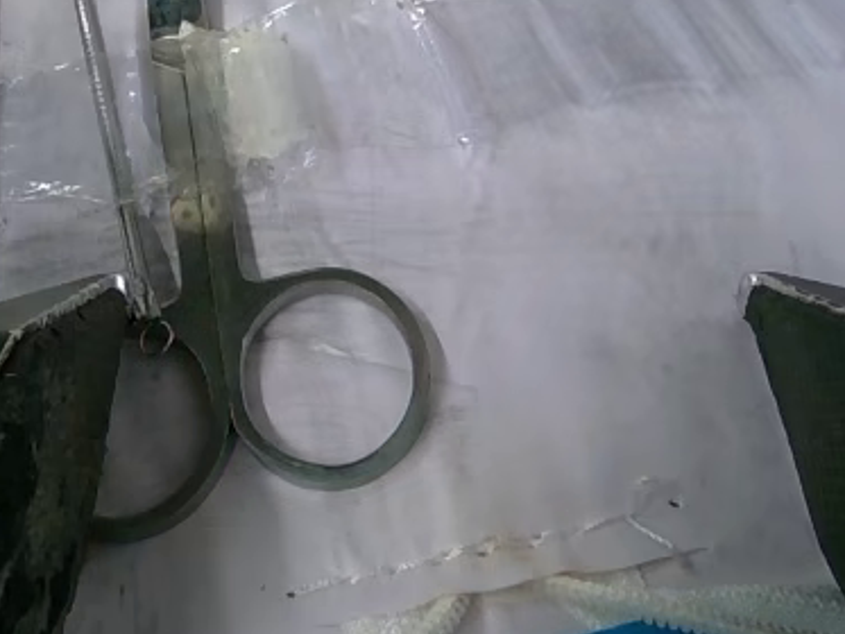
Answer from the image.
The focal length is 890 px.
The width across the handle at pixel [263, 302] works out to 0.9 in.
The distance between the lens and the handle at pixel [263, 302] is 4.3 in.
